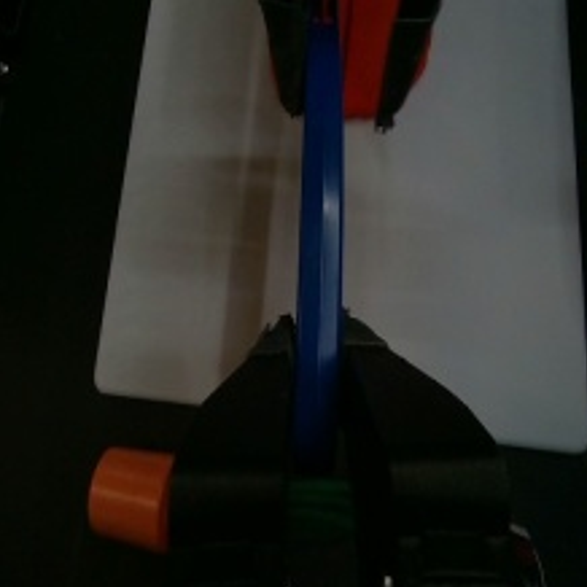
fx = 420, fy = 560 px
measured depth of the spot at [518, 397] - 21.4 cm.
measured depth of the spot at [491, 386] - 21.6 cm.
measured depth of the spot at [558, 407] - 21.3 cm.
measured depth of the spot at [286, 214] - 24.4 cm.
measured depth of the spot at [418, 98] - 25.3 cm.
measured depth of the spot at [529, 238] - 23.0 cm.
